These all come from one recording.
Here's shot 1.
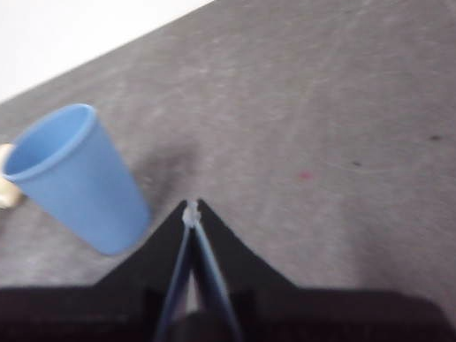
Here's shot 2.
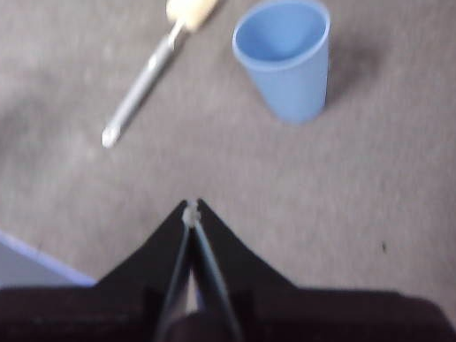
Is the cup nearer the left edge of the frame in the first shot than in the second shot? yes
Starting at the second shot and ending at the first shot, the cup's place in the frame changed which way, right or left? left
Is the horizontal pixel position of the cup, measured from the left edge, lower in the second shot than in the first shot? no
